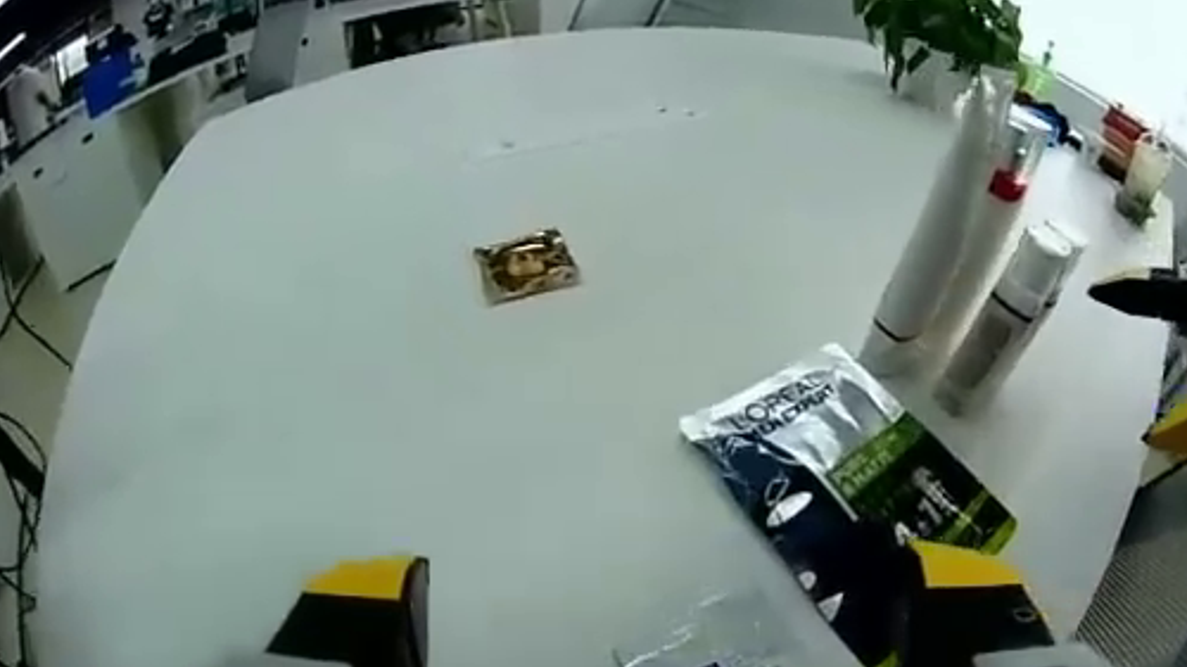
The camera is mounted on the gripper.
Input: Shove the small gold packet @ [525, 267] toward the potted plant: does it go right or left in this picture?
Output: Right
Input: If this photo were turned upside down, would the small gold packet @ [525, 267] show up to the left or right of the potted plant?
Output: Right
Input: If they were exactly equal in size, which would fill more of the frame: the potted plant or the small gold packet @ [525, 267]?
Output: The small gold packet
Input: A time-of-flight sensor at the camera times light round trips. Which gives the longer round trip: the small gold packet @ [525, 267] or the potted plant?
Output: The potted plant
